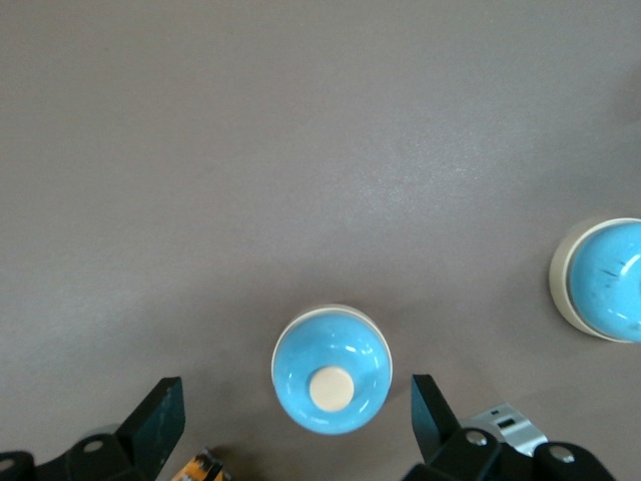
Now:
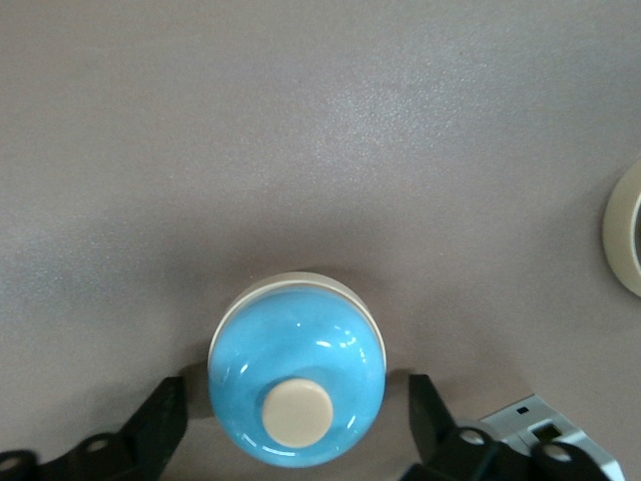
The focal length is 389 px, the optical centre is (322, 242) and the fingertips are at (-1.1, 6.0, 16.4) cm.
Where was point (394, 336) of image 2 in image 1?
[399, 352]
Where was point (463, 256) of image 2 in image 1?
[448, 296]
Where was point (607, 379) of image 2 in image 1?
[560, 392]
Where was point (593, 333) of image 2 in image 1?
[547, 356]
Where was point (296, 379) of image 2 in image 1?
[330, 367]
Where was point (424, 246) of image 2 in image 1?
[420, 289]
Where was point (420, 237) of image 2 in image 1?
[417, 283]
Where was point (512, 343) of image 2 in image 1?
[486, 361]
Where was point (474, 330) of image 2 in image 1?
[458, 350]
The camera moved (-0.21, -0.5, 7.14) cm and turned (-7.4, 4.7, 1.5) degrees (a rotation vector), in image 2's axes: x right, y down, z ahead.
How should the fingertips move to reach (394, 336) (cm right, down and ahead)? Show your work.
In image 1: (399, 352)
Lens distortion: small
Corrected for the turn = (399, 352) rotated by (7.4, -4.7, -1.5) degrees = (367, 297)
Parallax in y = 297 - 336 = -39 px
Pixels from centre = 297 - 242 = 55 px
Depth = (focal length * move down - pixels from centre * move ahead) / parallax = (389 * (-0.5) - 55 * 7.14) / (-39) = (-194.5 - 392.7) / (-39) = -587.2 / (-39) = 15.1 cm
Right of the camera = (x - centre x) * depth / focal length = (394 - 322) * 15.1 / 389 = 2.8 cm
Down from the camera = (y - centre y) * depth / focal length = (336 - 242) * 15.1 / 389 = 3.6 cm
Offset = (right, down, depth) - fingertips = (2.8, 3.6, 15.1) - (-1.1, 6.0, 16.4) = (3.9, -2.4, -1.3) cm
Between the fingers? no
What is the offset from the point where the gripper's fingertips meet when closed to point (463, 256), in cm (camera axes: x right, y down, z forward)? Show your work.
In image 1: (448, 296)
Lens distortion: small
Corrected for the turn = (448, 296) rotated by (7.4, -4.7, -1.5) degrees = (413, 242)
Parallax in x = 413 - 463 = -50 px
Pixels from centre = 413 - 322 = 91 px
Depth = (focal length * move right - pixels from centre * move ahead) / parallax = (389 * (-0.21) - 91 * 7.14) / (-50) = (-81.69 - 649.74) / (-50) = -731.43 / (-50) = 14.6 cm
Right of the camera = (x - centre x) * depth / focal length = (463 - 322) * 14.6 / 389 = 5.3 cm
Down from the camera = (y - centre y) * depth / focal length = (256 - 242) * 14.6 / 389 = 0.5 cm
Offset = (right, down, depth) - fingertips = (5.3, 0.5, 14.6) - (-1.1, 6.0, 16.4) = (6.4, -5.5, -1.8) cm
Between the fingers? no
